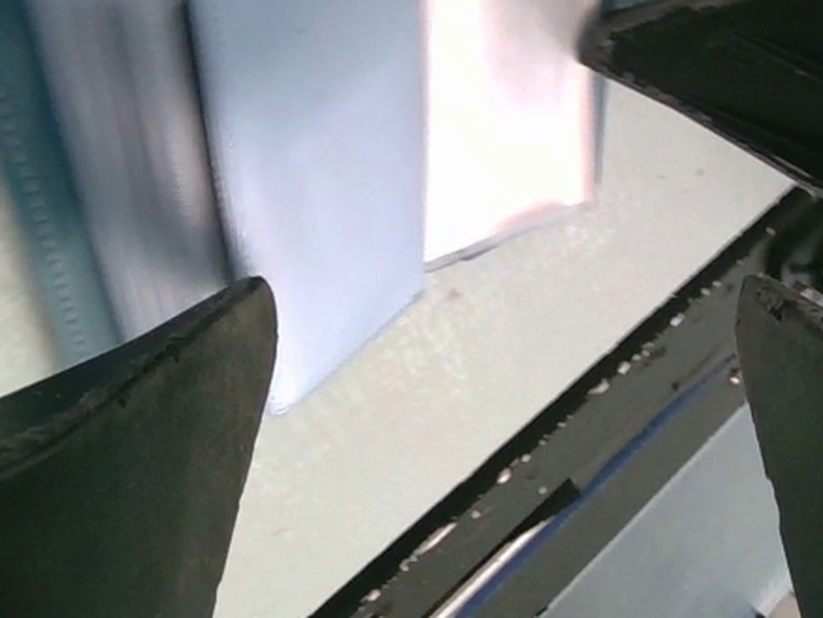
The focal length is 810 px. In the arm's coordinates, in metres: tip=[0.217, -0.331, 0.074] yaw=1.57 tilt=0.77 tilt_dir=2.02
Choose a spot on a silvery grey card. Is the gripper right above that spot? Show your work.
Silvery grey card: at (306, 14)
Where the gripper would land: (378, 202)
Offset right in the picture ~ -0.012 m
Offset up in the picture ~ 0.046 m
Picture right, in the arm's axes = (cos(yaw), sin(yaw)) = (cos(1.57), sin(1.57)) = (0.001, 1.000)
Picture up, in the arm's axes = (-sin(yaw), cos(yaw)) = (-1.000, 0.001)
Move = offset right * picture right + offset up * picture up = -0.012 * (0.001, 1.000) + 0.046 * (-1.000, 0.001) = (-0.046, -0.012) m
Target = tip + move = (0.217, -0.331) + (-0.046, -0.012) = (0.171, -0.343) m
Length of the move = sqrt((-0.046)**2 + (-0.012)**2) = 0.048 m
Lined up (within 0.02 m)? 0.048 >= 0.02, so no
